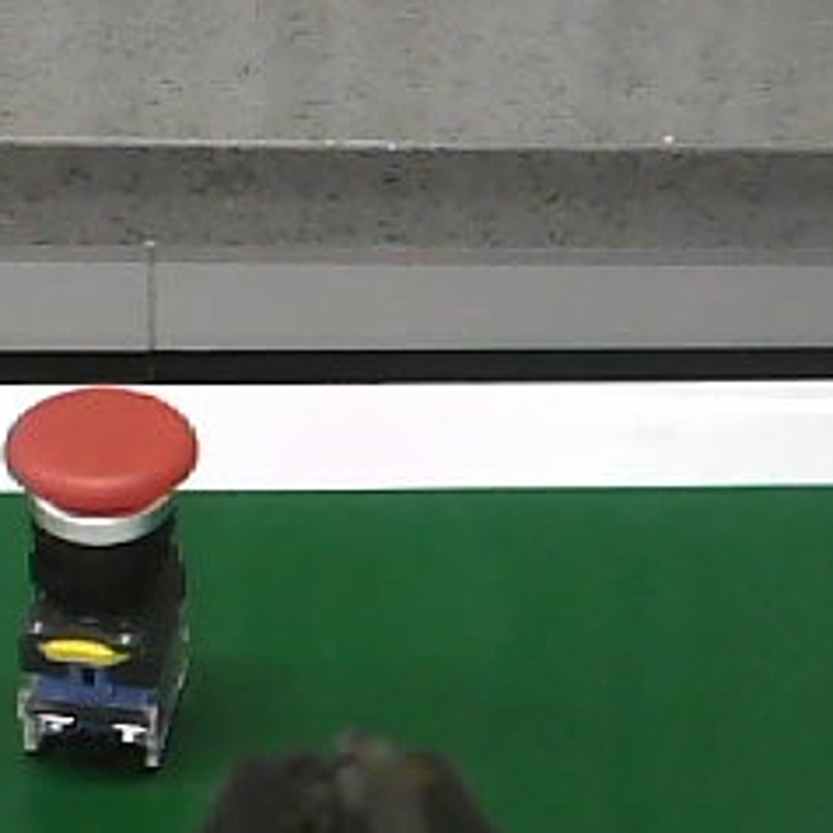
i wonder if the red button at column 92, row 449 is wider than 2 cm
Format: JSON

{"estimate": true}

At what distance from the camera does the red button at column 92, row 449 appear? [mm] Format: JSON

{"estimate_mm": 333}

